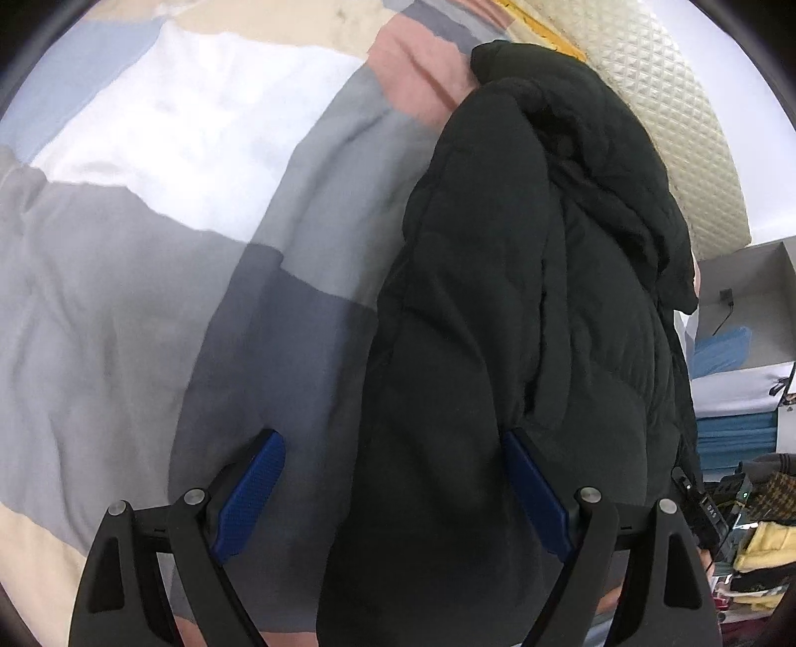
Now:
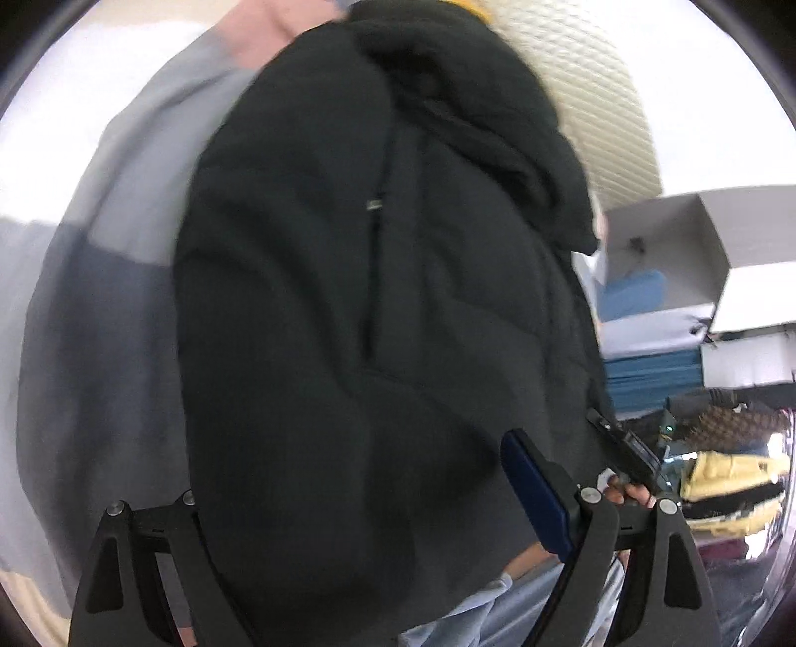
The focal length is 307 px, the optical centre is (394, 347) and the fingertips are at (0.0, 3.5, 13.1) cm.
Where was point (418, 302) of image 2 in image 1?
[568, 365]
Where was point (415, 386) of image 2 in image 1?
[556, 436]
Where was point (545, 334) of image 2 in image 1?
[652, 394]
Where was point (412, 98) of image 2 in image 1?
[552, 159]
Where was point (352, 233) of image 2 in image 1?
[530, 302]
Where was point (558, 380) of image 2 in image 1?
[657, 438]
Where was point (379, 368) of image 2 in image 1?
[535, 422]
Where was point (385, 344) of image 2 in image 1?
[543, 402]
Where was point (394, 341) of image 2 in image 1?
[549, 400]
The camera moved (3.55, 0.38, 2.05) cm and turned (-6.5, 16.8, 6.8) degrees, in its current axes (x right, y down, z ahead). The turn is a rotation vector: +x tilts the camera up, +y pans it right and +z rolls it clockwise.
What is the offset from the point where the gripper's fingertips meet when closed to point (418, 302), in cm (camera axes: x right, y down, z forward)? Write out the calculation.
Same point in image 1: (568, 365)
Lens distortion: too large to triangulate
Depth by eye ≈ 13.7 cm
Right of the camera = (x − centre x) × depth / focal length = (418 − 394) × 13.7 / 307 = 1.1 cm
Down from the camera = (y − centre y) × depth / focal length = (302 − 347) × 13.7 / 307 = -2.0 cm
Offset = (right, down, depth) − fingertips = (1.1, -2.0, 13.7) − (0.0, 3.5, 13.1) = (1.1, -5.5, 0.6) cm
Would the fingertips close on that exact spot? no
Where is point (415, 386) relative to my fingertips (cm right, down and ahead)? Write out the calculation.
Same point in image 1: (556, 436)
Lens distortion: too large to triangulate
Depth by eye ≈ 11.9 cm
Right of the camera = (x − centre x) × depth / focal length = (415 − 394) × 11.9 / 307 = 0.8 cm
Down from the camera = (y − centre y) × depth / focal length = (386 − 347) × 11.9 / 307 = 1.5 cm
Offset = (right, down, depth) − fingertips = (0.8, 1.5, 11.9) − (0.0, 3.5, 13.1) = (0.8, -2.0, -1.2) cm
Would the fingertips close on that exact spot? no
